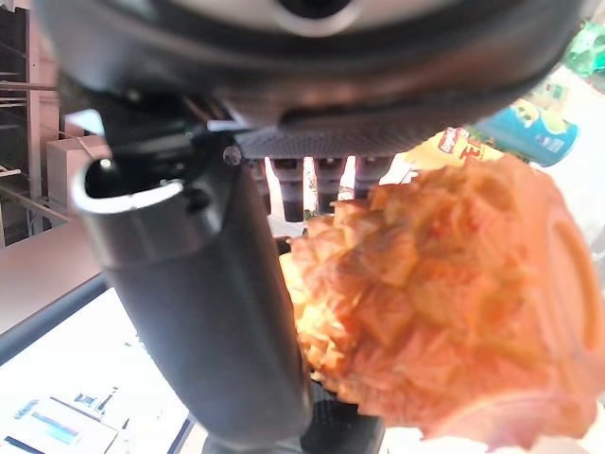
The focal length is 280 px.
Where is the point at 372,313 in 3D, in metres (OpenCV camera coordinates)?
(0.022, 0.023, 0.086)

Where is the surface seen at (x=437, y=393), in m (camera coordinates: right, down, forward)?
(0.038, 0.044, 0.080)

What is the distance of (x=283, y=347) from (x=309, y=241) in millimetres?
42

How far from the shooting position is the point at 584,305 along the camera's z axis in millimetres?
91

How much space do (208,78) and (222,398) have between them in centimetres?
7.5

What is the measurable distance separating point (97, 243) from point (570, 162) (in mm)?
532

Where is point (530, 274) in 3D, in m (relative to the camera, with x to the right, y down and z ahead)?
(0.065, 0.011, 0.080)

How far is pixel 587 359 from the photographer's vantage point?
0.079 meters

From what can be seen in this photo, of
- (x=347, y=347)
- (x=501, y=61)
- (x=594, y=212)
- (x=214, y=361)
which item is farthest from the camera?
(x=594, y=212)

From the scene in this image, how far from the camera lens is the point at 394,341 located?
0.082 m

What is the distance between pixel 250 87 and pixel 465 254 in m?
0.074

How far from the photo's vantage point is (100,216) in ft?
0.171

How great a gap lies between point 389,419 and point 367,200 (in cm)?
7.6

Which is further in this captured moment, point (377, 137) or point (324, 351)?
point (324, 351)

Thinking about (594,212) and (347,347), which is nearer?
(347,347)

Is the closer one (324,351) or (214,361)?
(214,361)

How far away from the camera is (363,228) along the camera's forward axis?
10.1cm

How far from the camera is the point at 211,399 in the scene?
0.246 ft

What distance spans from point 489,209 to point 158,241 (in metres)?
0.090

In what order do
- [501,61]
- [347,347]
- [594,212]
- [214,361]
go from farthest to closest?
[594,212], [347,347], [214,361], [501,61]

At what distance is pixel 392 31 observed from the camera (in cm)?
4.2

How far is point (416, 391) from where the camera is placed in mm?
83

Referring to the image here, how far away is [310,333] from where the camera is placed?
0.102 meters
